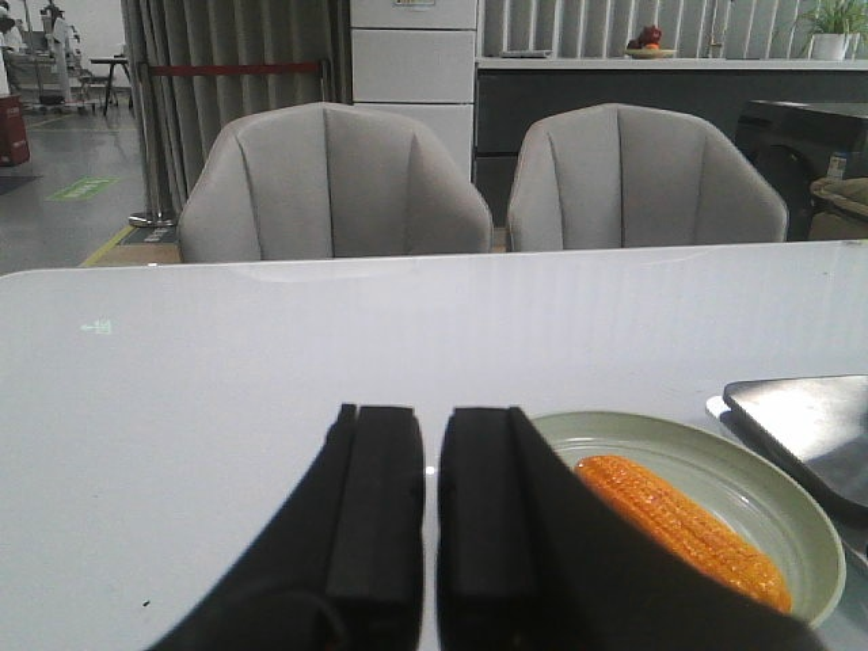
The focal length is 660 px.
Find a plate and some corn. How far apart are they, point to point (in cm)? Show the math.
Plate: at (734, 482), depth: about 40.9 cm
Corn: at (646, 501), depth: about 34.6 cm
Difference across the image: about 7.4 cm
Depth difference = 40.9 - 34.6 = 6.3 cm
Straight-line distance = sqrt(difference across the image^2 + depth difference^2) = sqrt(7.4^2 + 6.3^2) = 9.7 cm
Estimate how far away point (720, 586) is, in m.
0.069
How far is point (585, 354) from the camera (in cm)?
61.1
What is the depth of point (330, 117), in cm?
114.7
